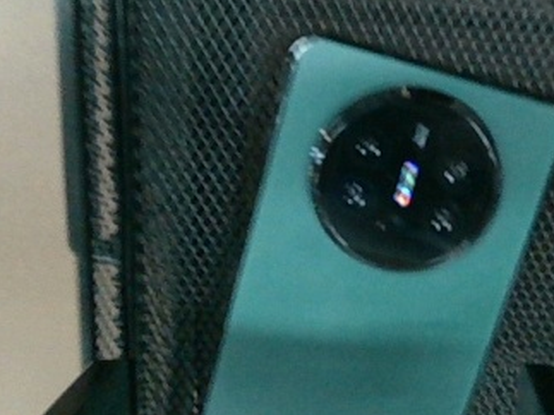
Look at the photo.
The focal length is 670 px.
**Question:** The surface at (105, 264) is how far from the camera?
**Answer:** ~183mm

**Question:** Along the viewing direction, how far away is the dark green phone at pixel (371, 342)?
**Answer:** ~182mm

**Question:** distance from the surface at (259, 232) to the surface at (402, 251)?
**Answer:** ~38mm

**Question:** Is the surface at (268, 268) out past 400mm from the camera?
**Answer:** no

